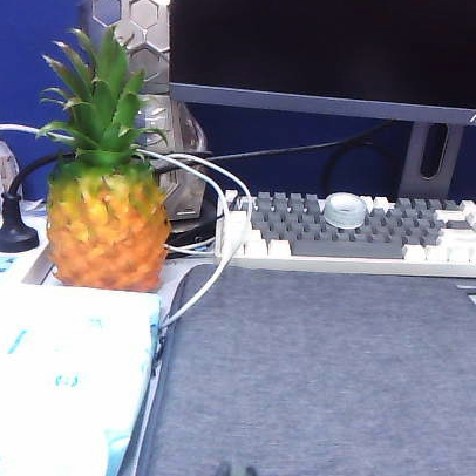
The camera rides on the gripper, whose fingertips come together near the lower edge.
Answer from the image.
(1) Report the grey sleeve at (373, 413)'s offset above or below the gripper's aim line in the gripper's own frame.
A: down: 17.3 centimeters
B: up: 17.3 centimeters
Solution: A: down: 17.3 centimeters
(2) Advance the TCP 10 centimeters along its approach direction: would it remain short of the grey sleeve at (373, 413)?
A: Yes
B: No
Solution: A: Yes
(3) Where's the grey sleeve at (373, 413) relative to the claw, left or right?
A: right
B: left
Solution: A: right
